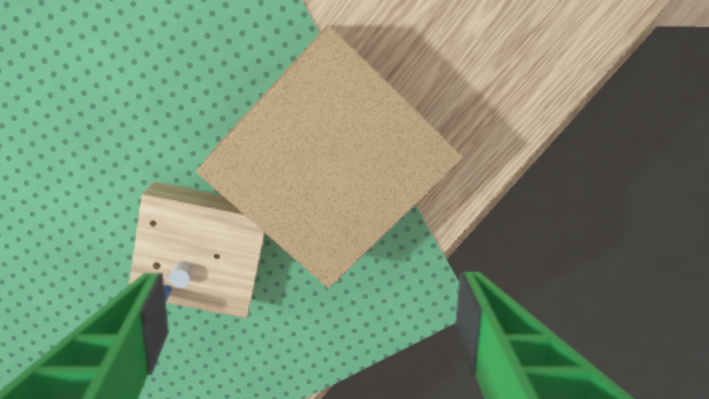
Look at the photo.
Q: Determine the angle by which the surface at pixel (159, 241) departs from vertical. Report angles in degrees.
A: 90
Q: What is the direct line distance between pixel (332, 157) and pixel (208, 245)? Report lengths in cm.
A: 12
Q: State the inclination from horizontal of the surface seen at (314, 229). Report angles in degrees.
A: 0
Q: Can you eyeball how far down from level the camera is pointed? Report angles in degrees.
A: 74
